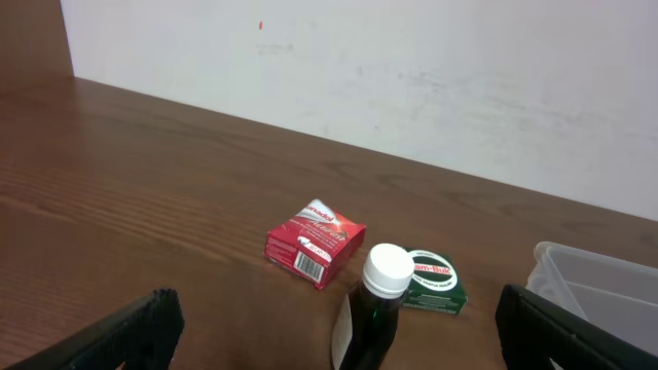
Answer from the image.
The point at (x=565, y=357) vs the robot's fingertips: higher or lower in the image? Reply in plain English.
The point at (x=565, y=357) is lower in the image.

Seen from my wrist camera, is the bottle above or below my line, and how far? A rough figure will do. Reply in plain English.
4 in down in the wrist view.

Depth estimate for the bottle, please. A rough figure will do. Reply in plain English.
Close to 8 in.

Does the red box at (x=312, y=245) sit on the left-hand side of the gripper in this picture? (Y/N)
Y

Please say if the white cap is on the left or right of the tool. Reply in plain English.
Right, judging by the image.

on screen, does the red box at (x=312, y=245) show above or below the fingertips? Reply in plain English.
In the frame, the red box at (x=312, y=245) is above the fingertips.

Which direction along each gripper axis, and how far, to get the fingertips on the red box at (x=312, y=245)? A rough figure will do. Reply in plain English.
Shift 1 in left, 5 in down and 7 in forward.

